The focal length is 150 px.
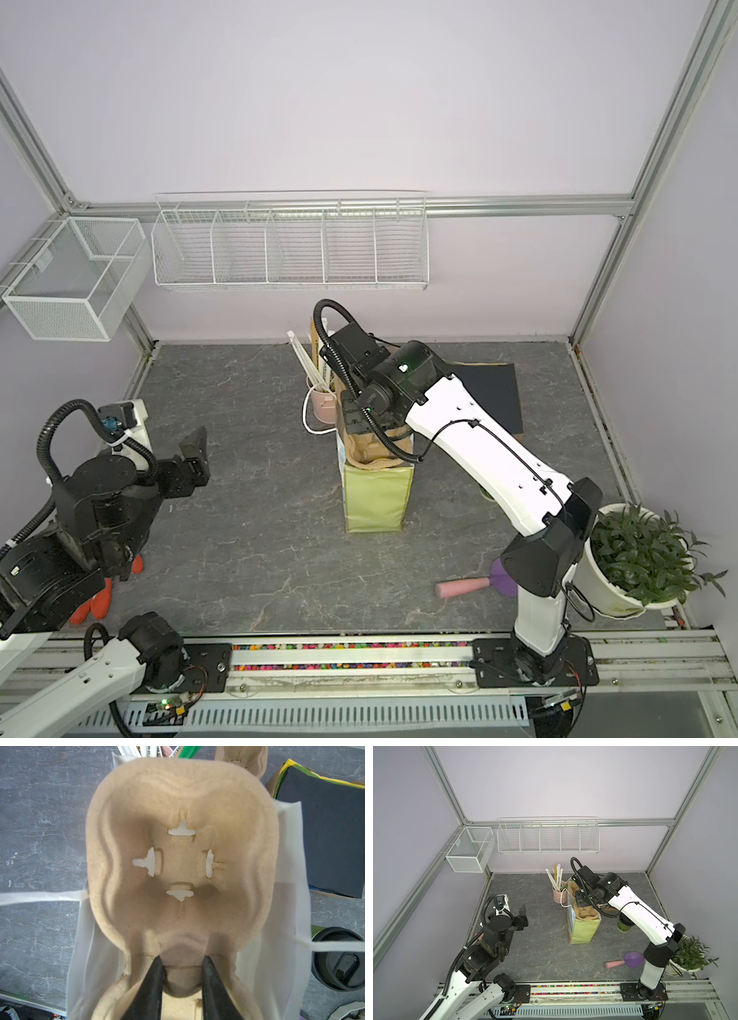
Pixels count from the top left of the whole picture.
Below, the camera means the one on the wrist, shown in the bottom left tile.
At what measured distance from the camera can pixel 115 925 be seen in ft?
0.292

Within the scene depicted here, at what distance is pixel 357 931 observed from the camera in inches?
13.83

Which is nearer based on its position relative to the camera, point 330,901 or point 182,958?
point 182,958

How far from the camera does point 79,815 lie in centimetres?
36.6

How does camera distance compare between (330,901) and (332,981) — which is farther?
(330,901)

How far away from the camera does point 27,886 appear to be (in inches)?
14.43

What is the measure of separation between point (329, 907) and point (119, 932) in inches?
17.89

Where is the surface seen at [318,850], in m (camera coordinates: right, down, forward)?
(0.269, -0.060, 0.306)

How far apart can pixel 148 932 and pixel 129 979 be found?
1.12 inches

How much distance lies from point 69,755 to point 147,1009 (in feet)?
1.752

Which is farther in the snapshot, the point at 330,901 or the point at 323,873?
the point at 330,901

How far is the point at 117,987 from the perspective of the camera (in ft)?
0.309

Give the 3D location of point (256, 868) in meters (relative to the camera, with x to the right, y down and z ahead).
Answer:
(0.042, -0.008, 0.089)

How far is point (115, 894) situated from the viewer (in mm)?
90

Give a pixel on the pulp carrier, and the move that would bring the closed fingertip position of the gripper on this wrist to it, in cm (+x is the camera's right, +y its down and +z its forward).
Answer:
(182, 805), offset (0.2, -9.1, -0.4)

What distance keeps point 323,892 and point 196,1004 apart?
1.171 feet

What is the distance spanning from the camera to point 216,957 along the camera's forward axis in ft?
0.313

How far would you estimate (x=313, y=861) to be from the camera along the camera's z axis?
12.05 inches
